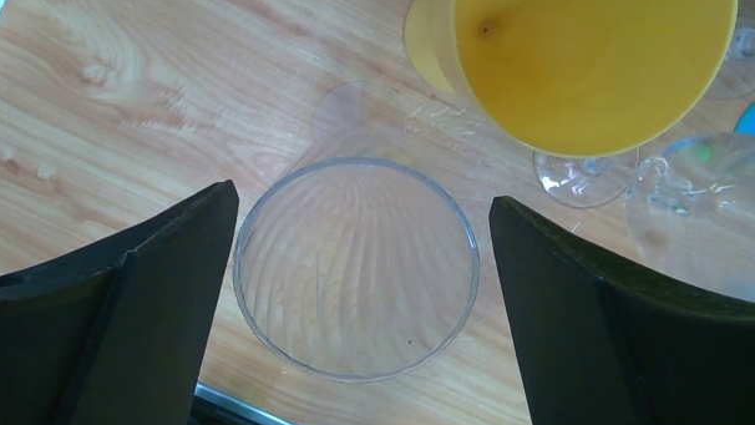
**Question:** If I widen the canvas only on the side opposite where the yellow cup at (582, 18) lies relative to the gripper, do I extend the right or left edge?
**Answer:** Left

**Question:** Which way, right or left, is the wrong direction to pan the camera to centre the yellow cup at (582, 18)?
**Answer:** Left

